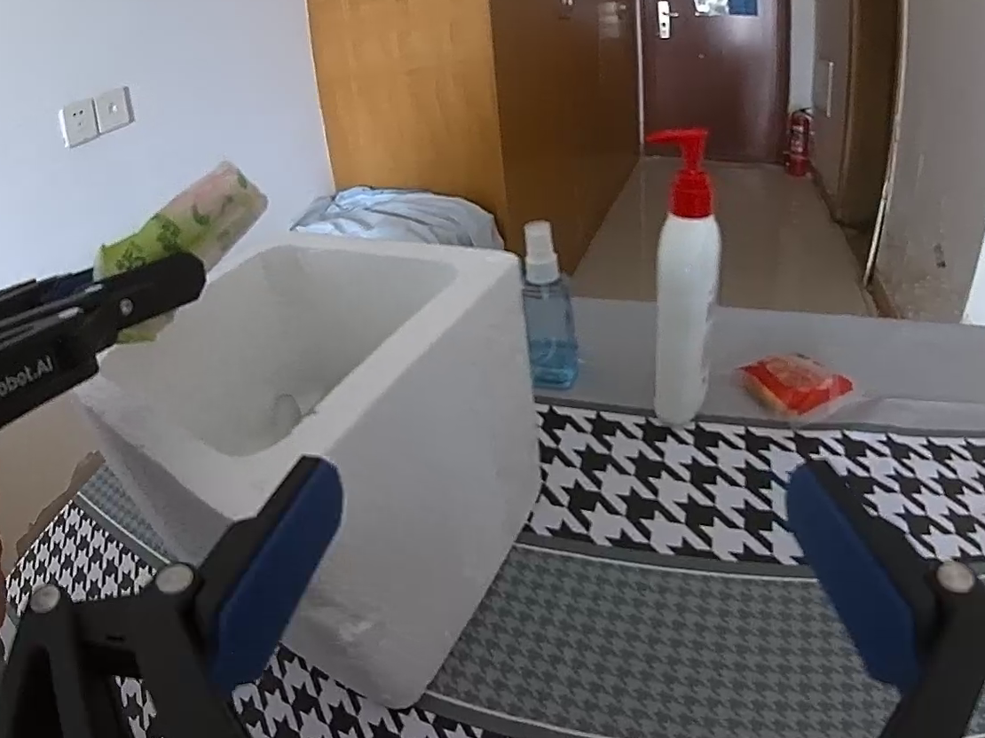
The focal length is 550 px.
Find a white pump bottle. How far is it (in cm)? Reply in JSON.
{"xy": [687, 308], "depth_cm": 33.0}
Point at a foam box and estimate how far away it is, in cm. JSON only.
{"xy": [421, 503], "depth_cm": 19.5}
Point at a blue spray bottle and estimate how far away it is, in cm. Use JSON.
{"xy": [549, 317], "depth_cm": 40.0}
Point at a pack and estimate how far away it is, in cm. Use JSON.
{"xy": [194, 223], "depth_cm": 16.2}
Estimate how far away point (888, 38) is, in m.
1.991
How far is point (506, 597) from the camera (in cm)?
26.3
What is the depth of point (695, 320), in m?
0.333
